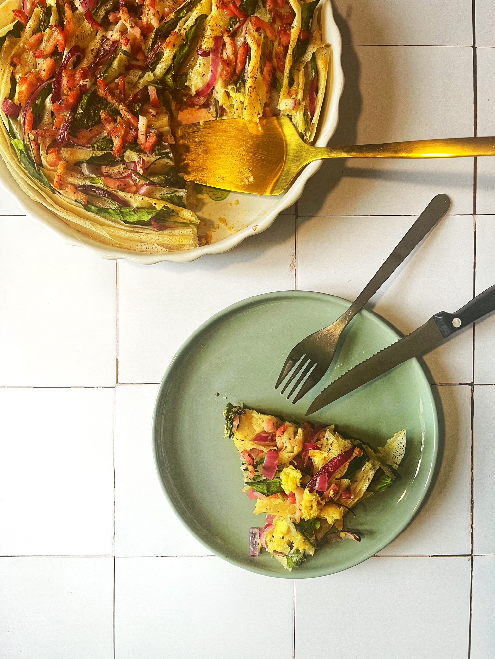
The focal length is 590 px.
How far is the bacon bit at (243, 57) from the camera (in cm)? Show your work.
Edge pixels: (246, 40), (236, 74)
Actual size ≈ 2.4 cm
Apparent size = sqrt((246 - 236)^2 + (74 - 40)^2) = 35 px
Depth = focal length * actual size / apparent size = 590 * 2.4 / 35 = 40.5 cm
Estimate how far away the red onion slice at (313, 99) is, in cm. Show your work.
Edge pixels: (314, 75), (312, 119)
Actual size ≈ 3.1 cm
Apparent size = sqrt((314 - 312)^2 + (119 - 75)^2) = 44 px
Depth = focal length * actual size / apparent size = 590 * 3.1 / 44 = 41.6 cm
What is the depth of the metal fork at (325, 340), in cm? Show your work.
Edge pixels: (439, 194), (287, 397)
Actual size ≈ 19.3 cm
Apparent size = sqrt((439 - 287)^2 + (397 - 194)^2) = 254 px
Depth = focal length * actual size / apparent size = 590 * 19.3 / 254 = 44.8 cm
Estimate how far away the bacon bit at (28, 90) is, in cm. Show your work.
Edge pixels: (37, 73), (17, 102)
Actual size ≈ 2.4 cm
Apparent size = sqrt((37 - 17)^2 + (102 - 73)^2) = 35 px
Depth = focal length * actual size / apparent size = 590 * 2.4 / 35 = 40.5 cm
